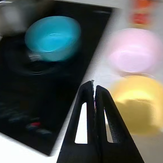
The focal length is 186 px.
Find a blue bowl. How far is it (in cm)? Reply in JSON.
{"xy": [52, 37], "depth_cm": 49.6}
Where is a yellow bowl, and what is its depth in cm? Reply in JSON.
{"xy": [142, 104], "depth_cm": 37.6}
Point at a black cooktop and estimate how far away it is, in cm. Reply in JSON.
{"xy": [11, 99], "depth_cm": 44.4}
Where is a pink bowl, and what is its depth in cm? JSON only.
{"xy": [133, 50], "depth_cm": 44.4}
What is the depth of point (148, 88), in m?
0.370
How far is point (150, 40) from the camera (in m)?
0.449
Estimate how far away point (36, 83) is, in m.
0.454
